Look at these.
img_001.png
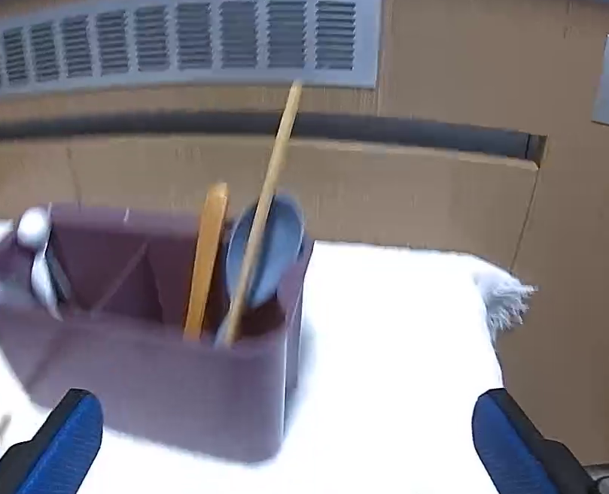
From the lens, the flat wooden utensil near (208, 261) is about 243 millimetres away.
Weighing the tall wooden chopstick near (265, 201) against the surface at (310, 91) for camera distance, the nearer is the tall wooden chopstick near (265, 201).
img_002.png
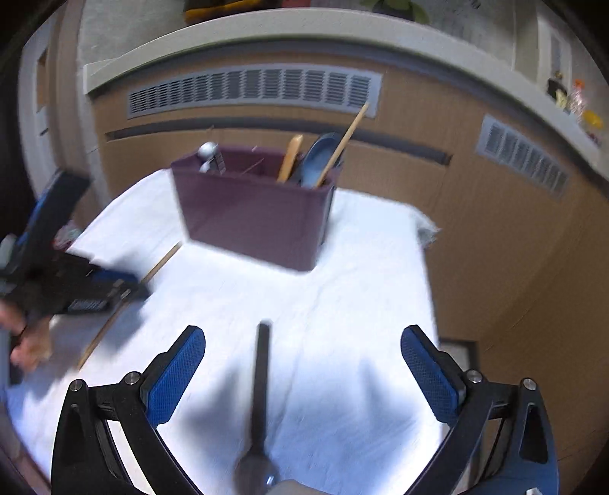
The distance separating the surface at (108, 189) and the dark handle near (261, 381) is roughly 832 millimetres.
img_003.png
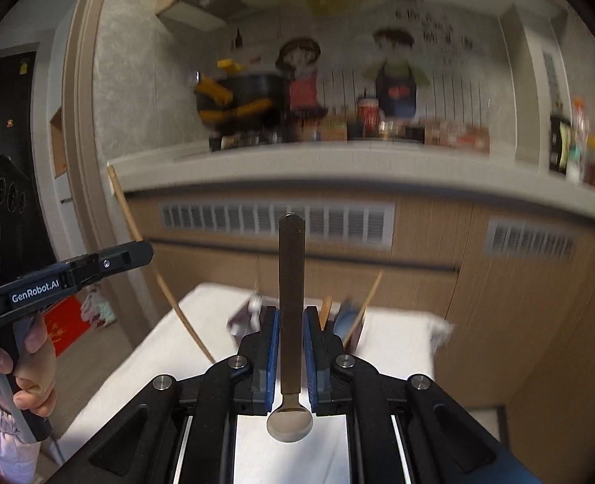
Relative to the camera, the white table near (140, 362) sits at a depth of 374 millimetres.
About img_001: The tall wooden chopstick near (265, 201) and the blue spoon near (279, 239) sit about 24 millimetres from each other.
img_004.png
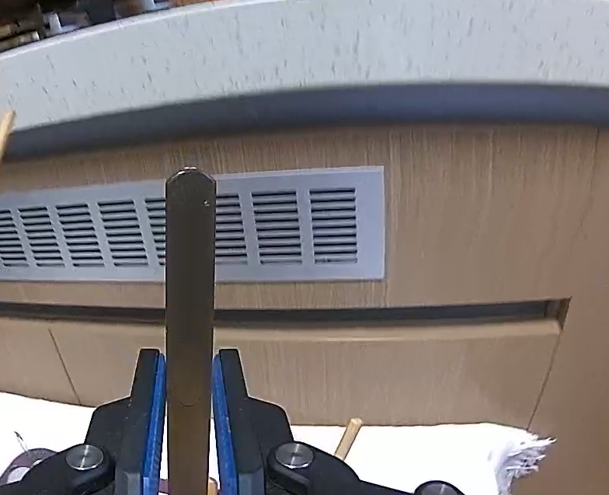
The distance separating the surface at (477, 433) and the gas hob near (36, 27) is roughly 654 millimetres.
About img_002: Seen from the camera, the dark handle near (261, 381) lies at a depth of 170 millimetres.
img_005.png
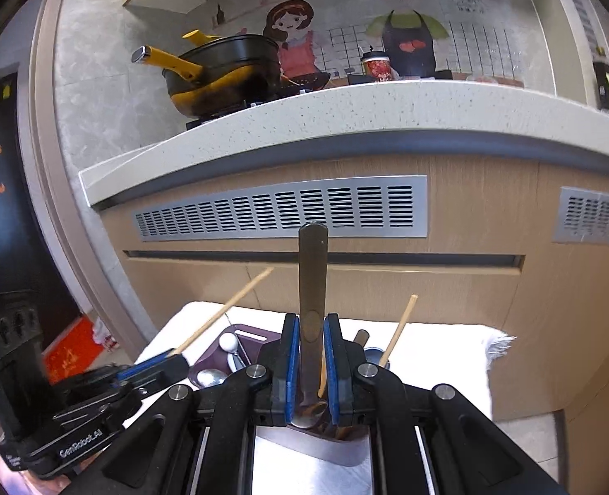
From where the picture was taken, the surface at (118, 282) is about 630 millimetres away.
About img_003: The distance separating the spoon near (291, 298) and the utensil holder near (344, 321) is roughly 251 millimetres.
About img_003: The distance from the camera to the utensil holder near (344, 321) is 336 millimetres.
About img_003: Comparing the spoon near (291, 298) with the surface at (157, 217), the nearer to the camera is the spoon near (291, 298).
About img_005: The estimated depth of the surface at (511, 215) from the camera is 239 millimetres.
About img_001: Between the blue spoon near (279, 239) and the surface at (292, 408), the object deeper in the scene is the surface at (292, 408).
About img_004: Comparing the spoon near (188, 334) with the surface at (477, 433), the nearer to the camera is the spoon near (188, 334).
